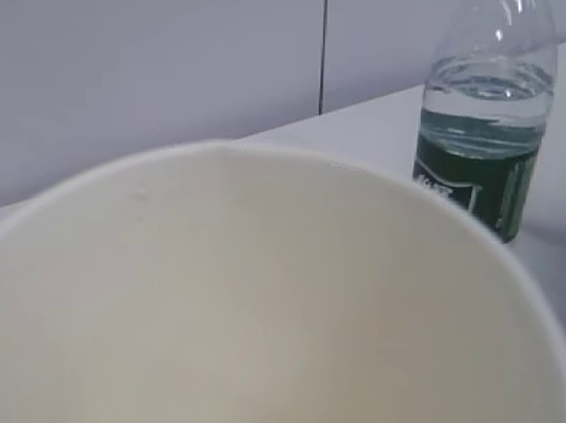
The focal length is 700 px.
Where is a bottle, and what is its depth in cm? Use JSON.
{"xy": [487, 101], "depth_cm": 31.4}
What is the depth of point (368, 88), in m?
0.574
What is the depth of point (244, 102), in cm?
51.7
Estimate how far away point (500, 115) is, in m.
0.315
